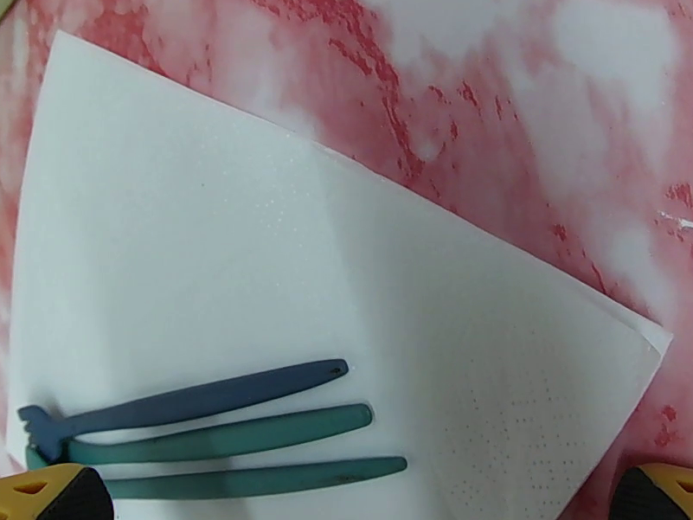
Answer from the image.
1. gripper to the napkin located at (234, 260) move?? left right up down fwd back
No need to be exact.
1 inch to the left, then 0 inches up, then 2 inches forward
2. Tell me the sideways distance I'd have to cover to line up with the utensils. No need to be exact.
1 inch to the left
